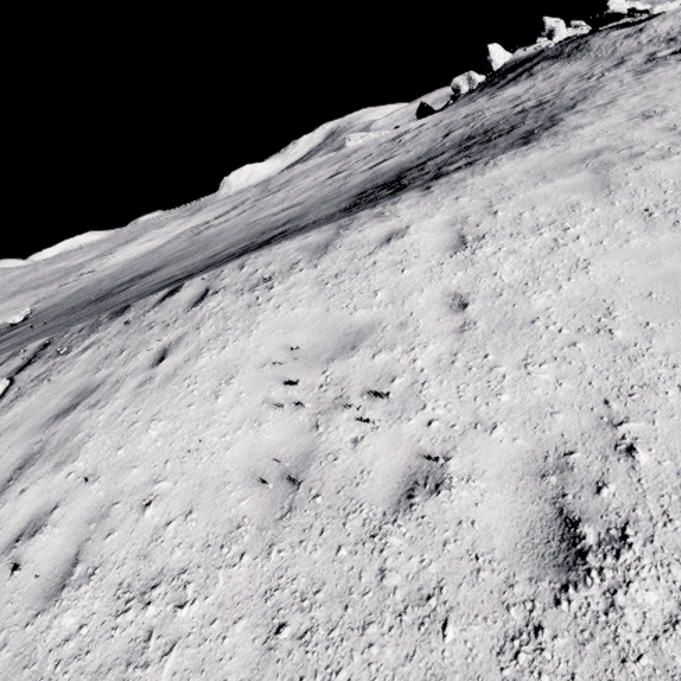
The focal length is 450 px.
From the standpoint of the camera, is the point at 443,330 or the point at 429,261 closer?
the point at 443,330

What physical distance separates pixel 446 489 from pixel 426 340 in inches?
71.8

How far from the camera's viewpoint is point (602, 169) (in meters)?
6.90

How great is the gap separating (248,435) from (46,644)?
2230 millimetres

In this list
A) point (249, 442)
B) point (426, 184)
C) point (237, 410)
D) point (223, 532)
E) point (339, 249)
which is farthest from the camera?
point (426, 184)

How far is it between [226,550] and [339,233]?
17.6 ft

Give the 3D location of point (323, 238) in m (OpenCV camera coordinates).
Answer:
(-0.30, -1.79, 7.60)

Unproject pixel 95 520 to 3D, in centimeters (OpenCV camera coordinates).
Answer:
(-241, 174, 441)

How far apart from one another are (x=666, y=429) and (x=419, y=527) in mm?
1905

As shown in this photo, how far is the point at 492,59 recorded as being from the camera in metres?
49.6

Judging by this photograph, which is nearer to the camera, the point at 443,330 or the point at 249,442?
the point at 249,442

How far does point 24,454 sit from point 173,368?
2.26 meters

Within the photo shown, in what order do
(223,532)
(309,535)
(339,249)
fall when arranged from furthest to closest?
(339,249) → (223,532) → (309,535)

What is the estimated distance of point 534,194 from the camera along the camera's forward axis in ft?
22.2

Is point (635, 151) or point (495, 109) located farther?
point (495, 109)

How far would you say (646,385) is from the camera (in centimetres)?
371

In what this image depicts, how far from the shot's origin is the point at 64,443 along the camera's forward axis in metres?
5.65

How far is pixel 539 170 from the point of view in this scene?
7.66 meters

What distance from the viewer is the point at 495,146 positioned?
10.9 m

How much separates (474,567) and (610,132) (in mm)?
8756

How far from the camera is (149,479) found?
4.58 metres

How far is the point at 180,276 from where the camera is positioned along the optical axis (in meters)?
10.4

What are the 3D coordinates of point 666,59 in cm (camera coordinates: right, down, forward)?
(1200, -1044, 1622)
